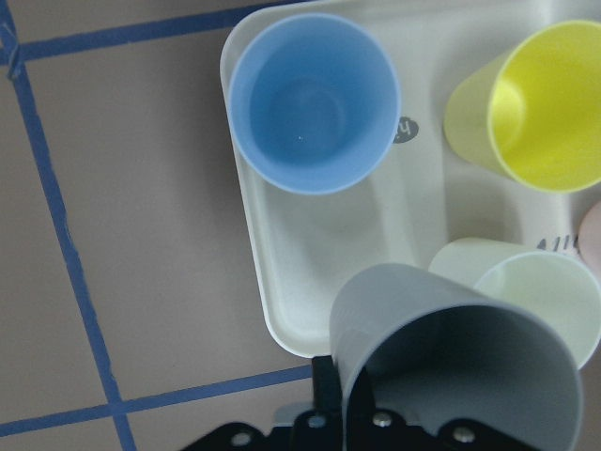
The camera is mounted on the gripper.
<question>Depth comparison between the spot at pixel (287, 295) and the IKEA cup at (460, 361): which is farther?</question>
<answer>The spot at pixel (287, 295)</answer>
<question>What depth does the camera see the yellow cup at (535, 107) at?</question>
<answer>28.6 centimeters</answer>
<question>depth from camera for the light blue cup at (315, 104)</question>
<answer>28.5 centimeters</answer>
